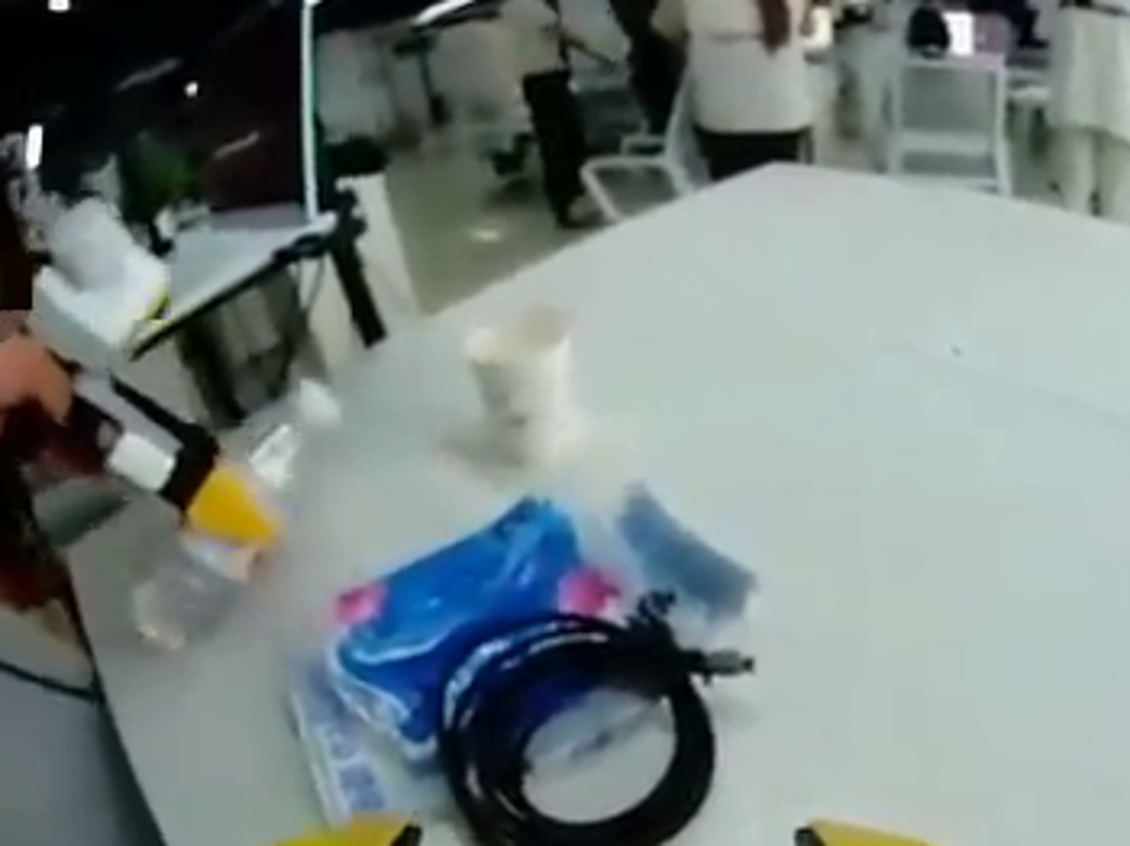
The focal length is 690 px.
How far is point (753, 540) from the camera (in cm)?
35.3
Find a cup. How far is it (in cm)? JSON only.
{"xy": [534, 379], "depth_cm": 40.1}
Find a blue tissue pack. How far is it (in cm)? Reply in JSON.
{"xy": [405, 628], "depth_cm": 30.5}
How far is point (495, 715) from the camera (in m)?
0.267
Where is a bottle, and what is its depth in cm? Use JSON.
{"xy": [259, 476], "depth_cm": 32.8}
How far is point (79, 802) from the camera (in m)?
0.264
